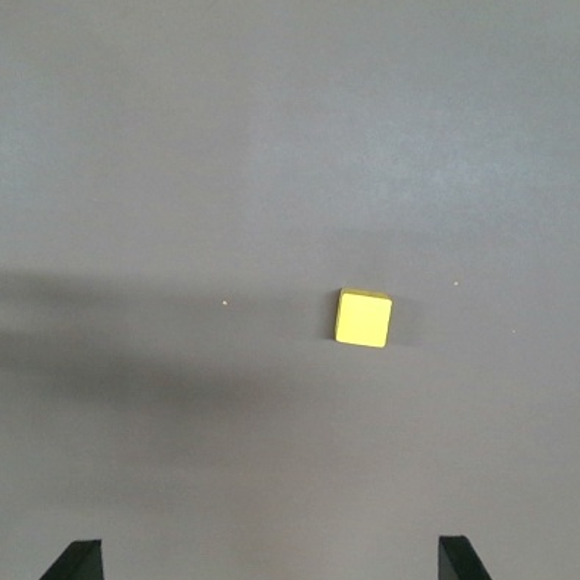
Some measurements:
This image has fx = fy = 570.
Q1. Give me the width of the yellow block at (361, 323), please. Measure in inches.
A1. About 2.0 inches across.

